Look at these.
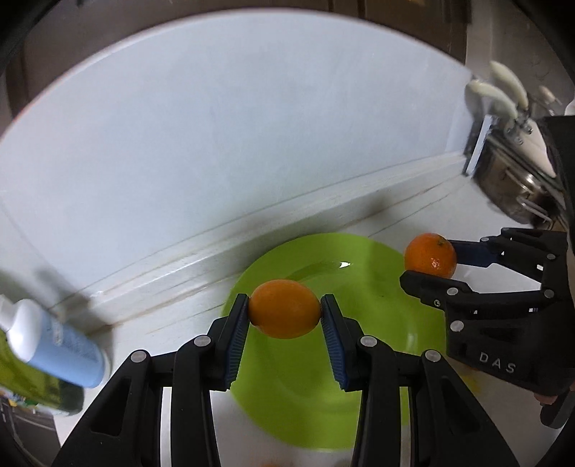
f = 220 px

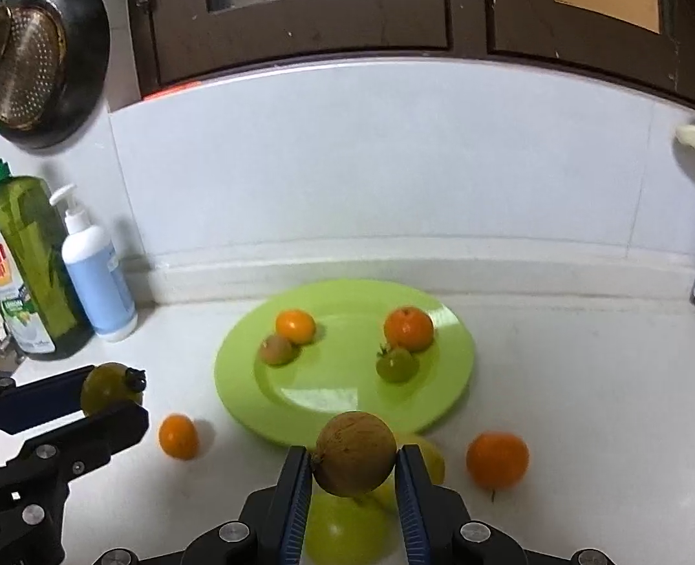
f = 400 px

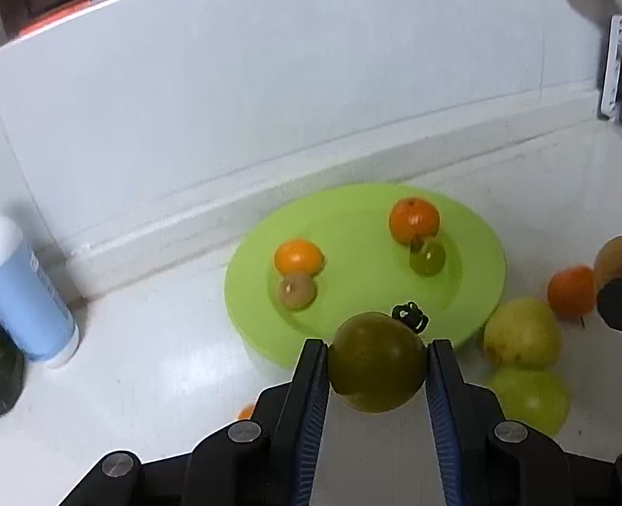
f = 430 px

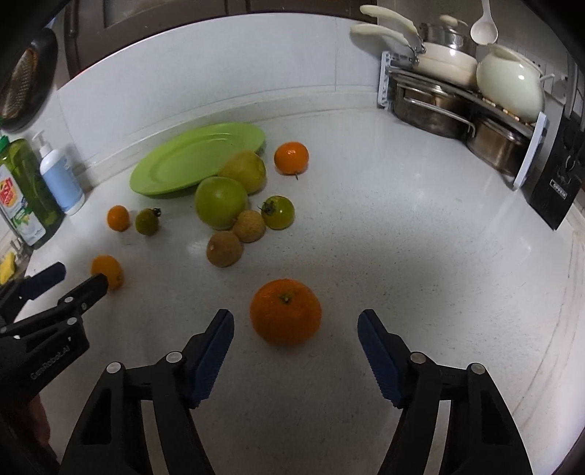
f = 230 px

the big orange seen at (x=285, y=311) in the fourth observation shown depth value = 11.8 centimeters
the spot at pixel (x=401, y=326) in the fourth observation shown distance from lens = 14.0 centimeters
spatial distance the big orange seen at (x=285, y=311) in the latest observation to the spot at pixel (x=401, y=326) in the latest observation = 8.5 centimeters
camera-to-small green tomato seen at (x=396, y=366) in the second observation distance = 30.2 centimeters
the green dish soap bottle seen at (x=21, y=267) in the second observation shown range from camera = 32.3 centimeters
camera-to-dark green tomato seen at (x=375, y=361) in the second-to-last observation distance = 10.5 centimeters
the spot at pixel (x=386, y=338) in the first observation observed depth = 18.4 centimeters
